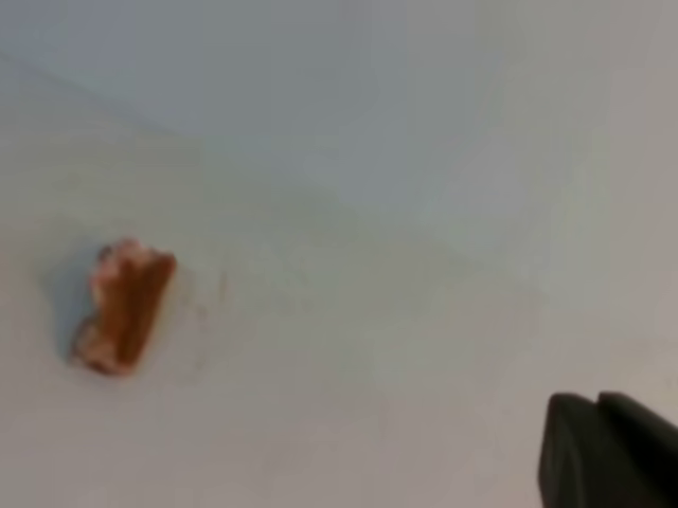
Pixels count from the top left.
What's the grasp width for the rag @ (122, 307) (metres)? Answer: About 0.048 metres, judging by the image.
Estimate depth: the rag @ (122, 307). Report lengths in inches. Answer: 18.3 inches or so.
